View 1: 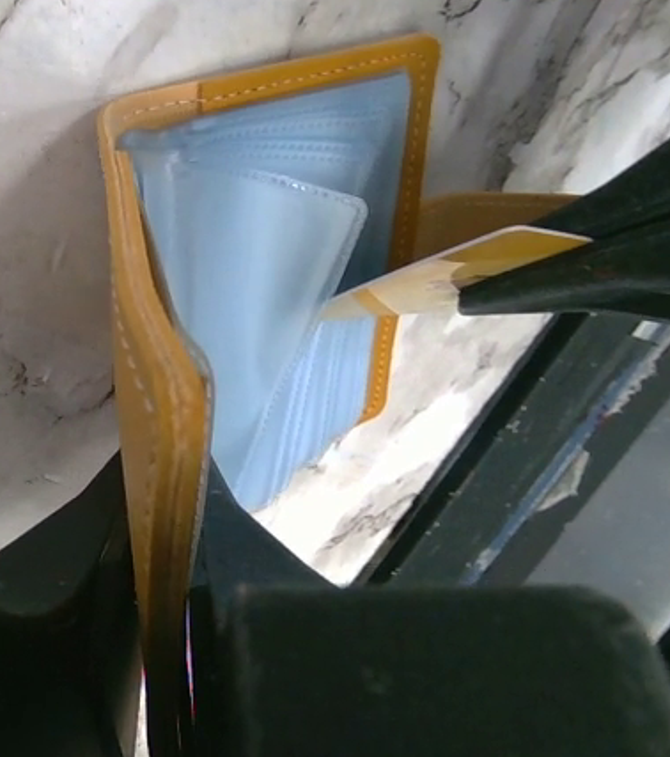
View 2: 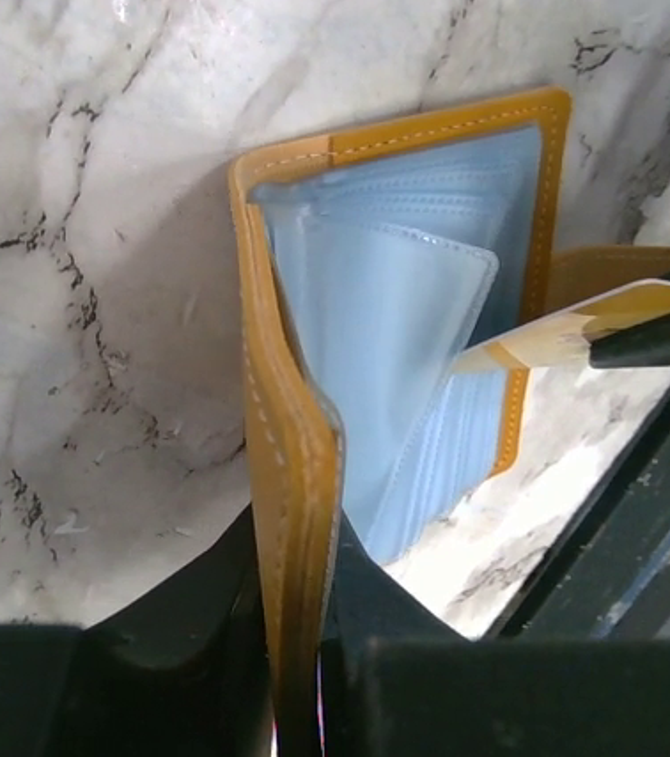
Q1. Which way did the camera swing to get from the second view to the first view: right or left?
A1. right

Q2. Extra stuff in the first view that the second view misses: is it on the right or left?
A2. right

